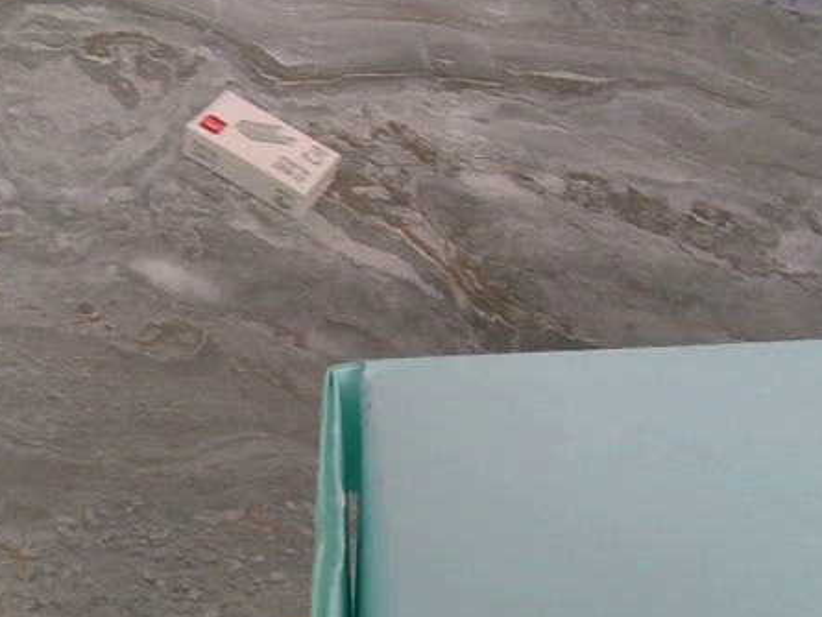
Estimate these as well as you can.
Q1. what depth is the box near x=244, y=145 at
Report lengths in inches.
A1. 11.0 inches

